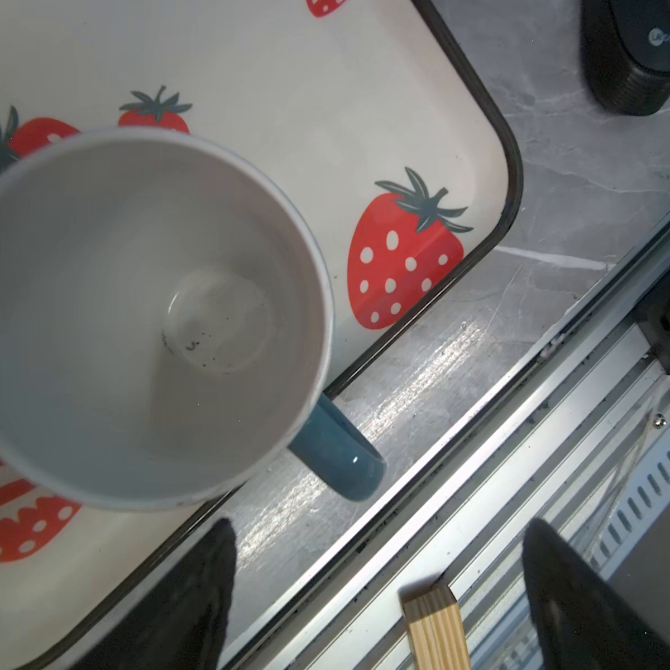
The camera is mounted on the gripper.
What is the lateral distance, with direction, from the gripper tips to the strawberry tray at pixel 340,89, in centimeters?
I'd say 1.9 centimeters left.
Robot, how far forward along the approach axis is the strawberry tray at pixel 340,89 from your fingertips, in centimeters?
17.0 centimeters in the pointing direction.
